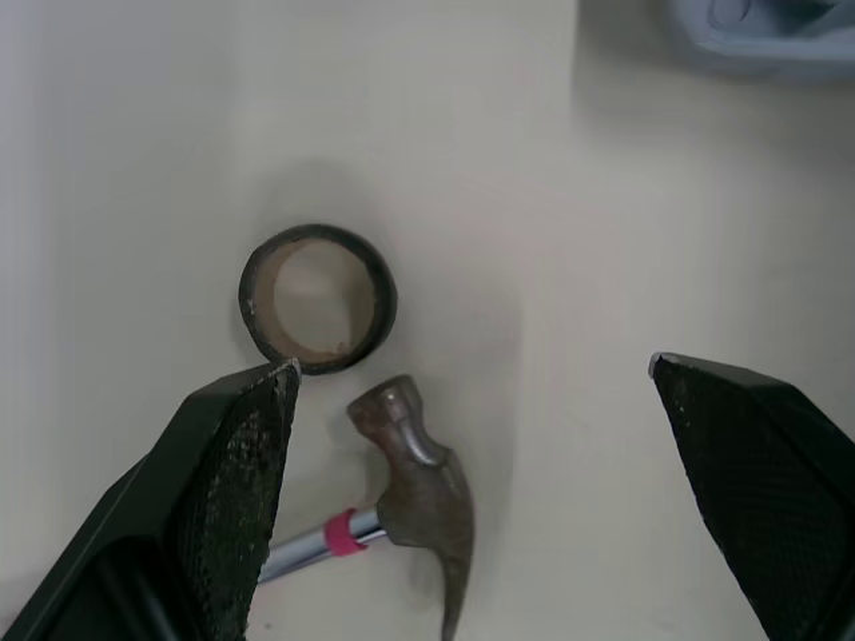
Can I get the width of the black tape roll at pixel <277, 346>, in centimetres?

4.1 centimetres

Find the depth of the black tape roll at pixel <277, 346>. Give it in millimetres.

142 millimetres

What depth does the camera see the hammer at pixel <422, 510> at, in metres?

0.133 metres

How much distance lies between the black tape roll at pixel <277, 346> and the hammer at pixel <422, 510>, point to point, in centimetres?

5.8 centimetres

